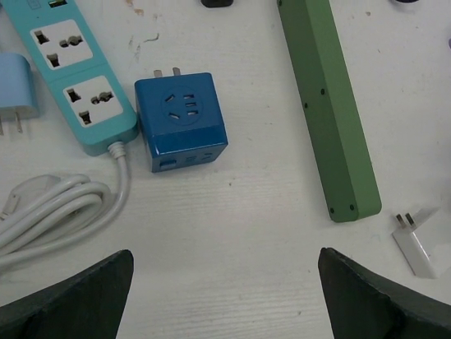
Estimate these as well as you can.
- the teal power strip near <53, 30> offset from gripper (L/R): Left by 137mm
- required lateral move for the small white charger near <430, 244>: Right
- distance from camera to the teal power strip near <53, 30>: 242mm
